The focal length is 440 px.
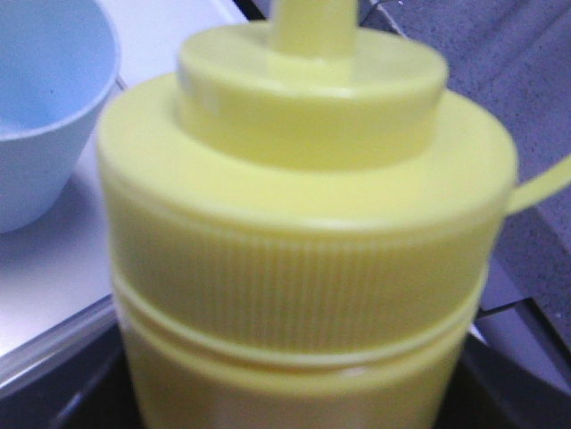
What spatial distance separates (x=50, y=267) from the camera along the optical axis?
0.570 ft

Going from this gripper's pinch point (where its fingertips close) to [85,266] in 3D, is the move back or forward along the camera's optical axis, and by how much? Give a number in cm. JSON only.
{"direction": "forward", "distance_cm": 6.4}

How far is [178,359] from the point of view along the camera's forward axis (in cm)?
6.0

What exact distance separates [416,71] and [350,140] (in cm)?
1.9

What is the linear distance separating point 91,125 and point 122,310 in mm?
84

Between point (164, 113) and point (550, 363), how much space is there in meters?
0.361

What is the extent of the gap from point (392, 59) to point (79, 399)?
6.6 cm

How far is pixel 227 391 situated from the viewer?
59 millimetres

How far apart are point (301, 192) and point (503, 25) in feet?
1.381

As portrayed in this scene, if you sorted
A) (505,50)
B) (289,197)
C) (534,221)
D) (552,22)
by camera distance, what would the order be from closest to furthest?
1. (289,197)
2. (534,221)
3. (505,50)
4. (552,22)

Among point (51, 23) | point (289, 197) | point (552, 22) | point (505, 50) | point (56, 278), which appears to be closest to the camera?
point (289, 197)

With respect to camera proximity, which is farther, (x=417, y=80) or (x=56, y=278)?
(x=56, y=278)

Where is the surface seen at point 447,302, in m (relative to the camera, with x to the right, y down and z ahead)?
(0.023, 0.014, 0.061)

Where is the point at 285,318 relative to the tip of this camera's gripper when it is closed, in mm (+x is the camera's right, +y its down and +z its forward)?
(-3, -18, -64)

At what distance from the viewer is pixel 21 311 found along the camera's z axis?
162 millimetres

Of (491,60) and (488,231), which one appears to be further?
(491,60)

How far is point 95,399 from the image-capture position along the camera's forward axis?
2.49 inches

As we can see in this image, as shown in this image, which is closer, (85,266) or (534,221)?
(85,266)

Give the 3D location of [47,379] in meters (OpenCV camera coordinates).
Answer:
(-0.034, 0.025, 0.063)

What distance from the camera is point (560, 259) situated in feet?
0.896

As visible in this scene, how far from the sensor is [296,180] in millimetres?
52

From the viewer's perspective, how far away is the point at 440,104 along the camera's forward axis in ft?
0.242

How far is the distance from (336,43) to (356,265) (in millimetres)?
29

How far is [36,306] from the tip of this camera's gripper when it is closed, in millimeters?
107

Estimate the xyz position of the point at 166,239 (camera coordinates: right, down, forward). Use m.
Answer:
(-0.013, 0.004, 0.051)

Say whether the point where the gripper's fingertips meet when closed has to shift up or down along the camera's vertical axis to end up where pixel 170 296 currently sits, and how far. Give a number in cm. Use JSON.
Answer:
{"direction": "up", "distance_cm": 2.0}

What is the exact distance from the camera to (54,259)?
0.578 ft
